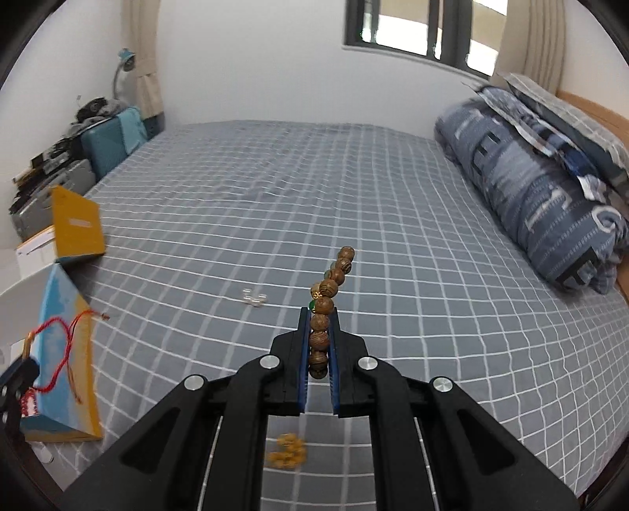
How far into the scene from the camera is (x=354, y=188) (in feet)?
2.122

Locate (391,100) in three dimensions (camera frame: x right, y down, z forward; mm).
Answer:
(310, -687, 876)

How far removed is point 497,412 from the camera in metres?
0.204

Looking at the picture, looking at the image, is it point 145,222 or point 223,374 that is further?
point 145,222

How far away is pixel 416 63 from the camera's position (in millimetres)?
734

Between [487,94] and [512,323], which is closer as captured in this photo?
[512,323]

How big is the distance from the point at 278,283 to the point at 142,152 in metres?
1.016

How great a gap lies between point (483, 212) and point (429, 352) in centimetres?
55.0

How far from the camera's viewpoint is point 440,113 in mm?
867

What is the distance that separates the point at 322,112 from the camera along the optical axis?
0.955 metres

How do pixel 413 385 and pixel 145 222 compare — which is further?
pixel 145 222

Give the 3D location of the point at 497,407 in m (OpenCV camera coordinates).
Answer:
(0.234, 0.201, 0.210)

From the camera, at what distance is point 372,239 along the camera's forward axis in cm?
47.9

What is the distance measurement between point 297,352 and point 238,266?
0.335 metres

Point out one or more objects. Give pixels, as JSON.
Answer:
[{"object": "rolled blue quilt", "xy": [543, 204]}, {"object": "brown wooden bead bracelet", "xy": [326, 303]}]

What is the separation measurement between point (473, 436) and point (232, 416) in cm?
6.7

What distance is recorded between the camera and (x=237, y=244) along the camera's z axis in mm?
437

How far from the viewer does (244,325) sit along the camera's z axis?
1.001ft
